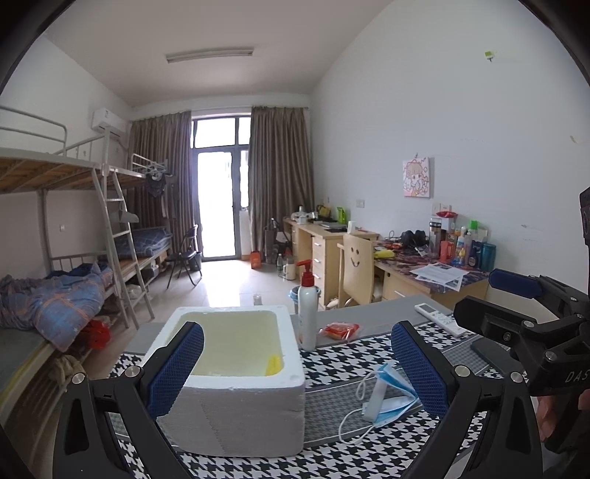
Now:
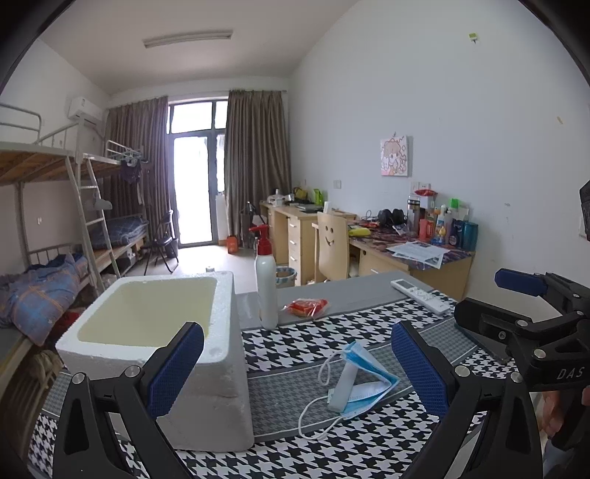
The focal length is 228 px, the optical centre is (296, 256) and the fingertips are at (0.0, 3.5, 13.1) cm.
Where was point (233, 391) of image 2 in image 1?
[302, 406]
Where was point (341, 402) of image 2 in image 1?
[373, 414]
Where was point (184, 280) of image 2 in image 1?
[245, 313]
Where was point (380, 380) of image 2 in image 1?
[406, 395]
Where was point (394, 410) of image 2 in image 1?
[416, 420]
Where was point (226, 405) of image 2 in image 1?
[294, 418]
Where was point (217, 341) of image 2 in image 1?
[293, 369]
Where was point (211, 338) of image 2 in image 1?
[288, 367]
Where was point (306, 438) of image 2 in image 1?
[345, 443]
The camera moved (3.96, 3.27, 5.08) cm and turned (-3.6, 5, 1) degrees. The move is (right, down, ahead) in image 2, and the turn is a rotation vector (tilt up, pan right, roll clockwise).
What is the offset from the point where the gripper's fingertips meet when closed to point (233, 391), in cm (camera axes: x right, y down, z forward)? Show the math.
In image 1: (302, 406)
Lens distortion: too large to triangulate
Estimated depth ≈ 14.8 cm
Right of the camera ≈ -4.8 cm
Down from the camera ≈ 10.4 cm
Offset = (right, down, depth) - fingertips = (-4.8, 10.4, 14.8) - (0.0, 3.5, 13.1) = (-4.8, 6.9, 1.7) cm
Between the fingers? no
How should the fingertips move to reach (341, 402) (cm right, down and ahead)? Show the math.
In image 1: (373, 414)
Lens distortion: too large to triangulate
Estimated depth ≈ 24.0 cm
Right of the camera ≈ 5.6 cm
Down from the camera ≈ 18.4 cm
Offset = (right, down, depth) - fingertips = (5.6, 18.4, 24.0) - (0.0, 3.5, 13.1) = (5.6, 14.9, 10.9) cm
Between the fingers? no
